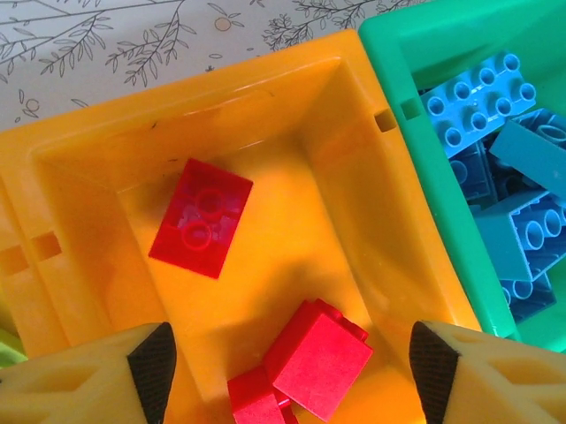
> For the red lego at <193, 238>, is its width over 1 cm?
yes
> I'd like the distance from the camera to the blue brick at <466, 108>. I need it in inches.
6.3 in
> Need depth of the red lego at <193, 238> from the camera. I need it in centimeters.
14.8 cm
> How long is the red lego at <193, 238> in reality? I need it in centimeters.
4.5 cm
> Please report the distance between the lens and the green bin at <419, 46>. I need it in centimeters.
13.3 cm
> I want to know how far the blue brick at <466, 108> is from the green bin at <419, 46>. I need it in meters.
0.046 m
